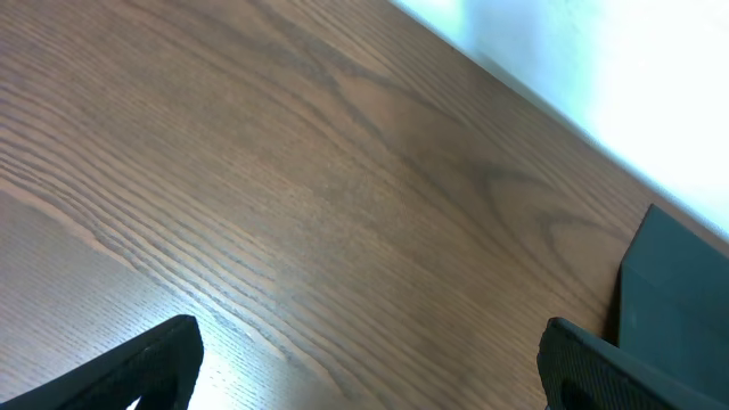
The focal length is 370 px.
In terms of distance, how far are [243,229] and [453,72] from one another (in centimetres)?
26.4

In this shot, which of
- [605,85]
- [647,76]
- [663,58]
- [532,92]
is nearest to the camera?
[663,58]

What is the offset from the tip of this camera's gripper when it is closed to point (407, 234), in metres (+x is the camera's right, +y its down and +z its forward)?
(0.040, -0.006, 0.269)

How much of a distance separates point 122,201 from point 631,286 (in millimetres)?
507

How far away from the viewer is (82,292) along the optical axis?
31.8 centimetres

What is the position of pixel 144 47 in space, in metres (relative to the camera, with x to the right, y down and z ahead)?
(-0.208, -0.147, 0.341)

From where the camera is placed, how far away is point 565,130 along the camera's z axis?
15.73 inches

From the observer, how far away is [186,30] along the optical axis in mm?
348

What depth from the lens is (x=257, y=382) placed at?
0.334 m

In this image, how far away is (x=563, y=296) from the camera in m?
0.384

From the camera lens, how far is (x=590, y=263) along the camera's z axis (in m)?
0.391

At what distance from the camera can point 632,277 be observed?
0.391 metres

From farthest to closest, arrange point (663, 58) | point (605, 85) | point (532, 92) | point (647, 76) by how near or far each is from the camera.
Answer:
point (532, 92) → point (605, 85) → point (647, 76) → point (663, 58)

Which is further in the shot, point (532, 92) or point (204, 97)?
point (532, 92)

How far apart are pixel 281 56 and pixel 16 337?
0.336 m

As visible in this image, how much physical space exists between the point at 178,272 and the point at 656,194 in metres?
0.507

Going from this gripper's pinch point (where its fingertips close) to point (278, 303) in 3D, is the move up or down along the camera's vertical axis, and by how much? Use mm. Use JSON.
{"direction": "down", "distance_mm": 57}

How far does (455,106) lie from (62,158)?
1.215ft

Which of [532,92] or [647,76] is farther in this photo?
[532,92]

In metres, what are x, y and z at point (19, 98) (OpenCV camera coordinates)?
(-0.306, -0.094, 0.323)

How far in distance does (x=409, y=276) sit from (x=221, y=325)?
0.179 m

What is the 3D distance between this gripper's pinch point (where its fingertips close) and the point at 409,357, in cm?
28.6

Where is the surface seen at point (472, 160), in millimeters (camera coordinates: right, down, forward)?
(107, -47, 380)

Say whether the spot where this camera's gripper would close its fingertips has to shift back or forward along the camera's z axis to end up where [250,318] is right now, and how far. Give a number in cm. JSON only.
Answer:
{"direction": "forward", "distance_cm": 24.2}

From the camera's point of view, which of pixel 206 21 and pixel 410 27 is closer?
pixel 206 21

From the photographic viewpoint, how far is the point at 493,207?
380mm

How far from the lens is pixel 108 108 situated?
0.333 metres
